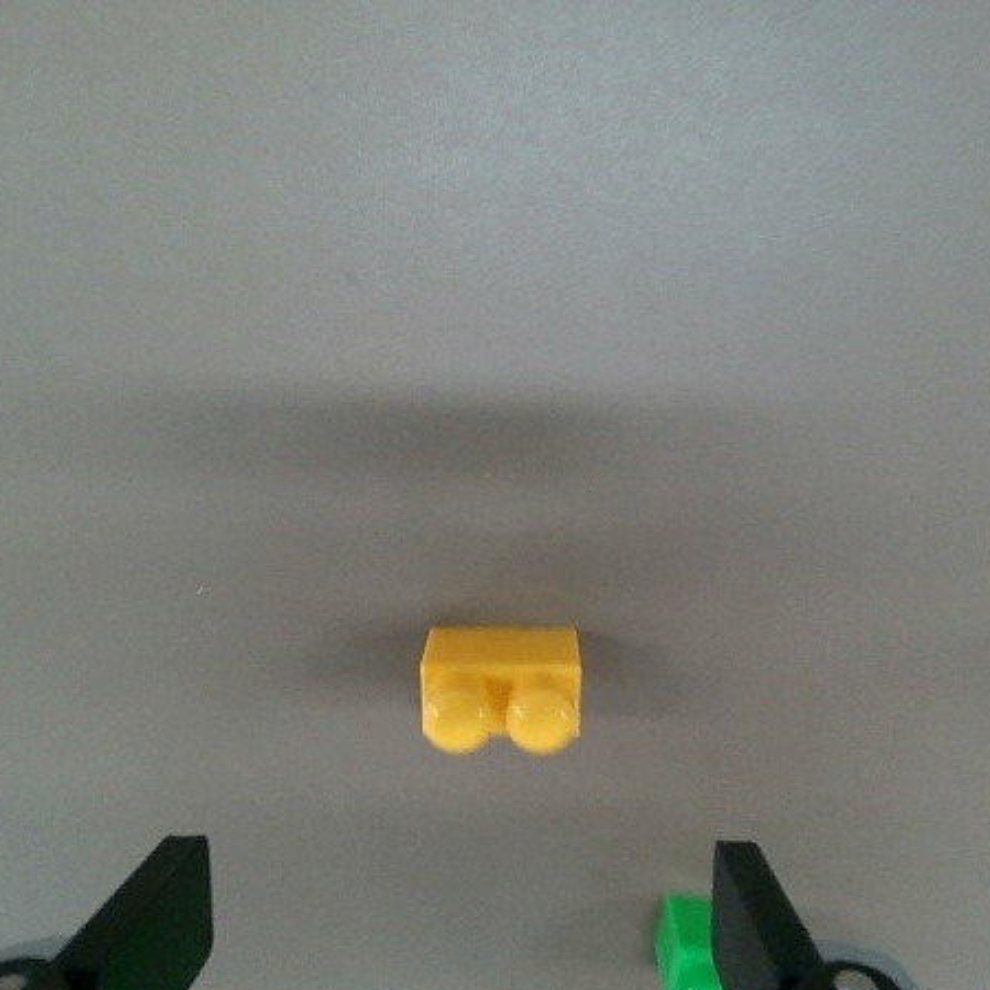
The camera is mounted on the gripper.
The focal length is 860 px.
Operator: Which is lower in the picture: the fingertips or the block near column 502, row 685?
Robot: In the picture, the fingertips appear lower than the block near column 502, row 685.
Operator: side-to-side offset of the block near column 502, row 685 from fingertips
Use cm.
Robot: My estimate is 0.4 cm to the right.
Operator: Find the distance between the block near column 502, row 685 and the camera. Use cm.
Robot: Close to 32.7 cm.
